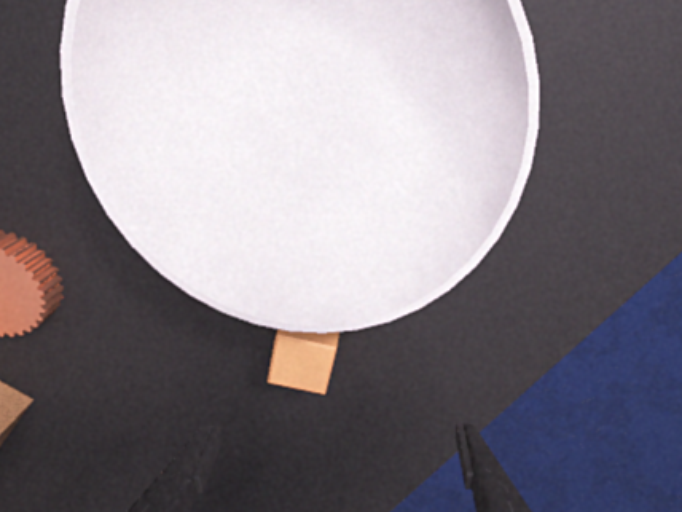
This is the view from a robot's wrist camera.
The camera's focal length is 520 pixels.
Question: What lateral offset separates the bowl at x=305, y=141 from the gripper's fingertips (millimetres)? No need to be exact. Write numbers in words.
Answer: nineteen millimetres left

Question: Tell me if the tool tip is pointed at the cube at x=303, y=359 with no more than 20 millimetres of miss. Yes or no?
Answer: no

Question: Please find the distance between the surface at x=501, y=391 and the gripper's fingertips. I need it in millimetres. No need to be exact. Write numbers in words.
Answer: one hundred sixty millimetres

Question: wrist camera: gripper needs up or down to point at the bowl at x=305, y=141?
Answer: up

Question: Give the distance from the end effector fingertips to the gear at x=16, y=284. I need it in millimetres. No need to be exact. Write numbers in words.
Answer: one hundred eighty-seven millimetres

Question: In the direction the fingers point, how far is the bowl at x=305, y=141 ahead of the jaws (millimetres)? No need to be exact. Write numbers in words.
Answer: one hundred fifteen millimetres

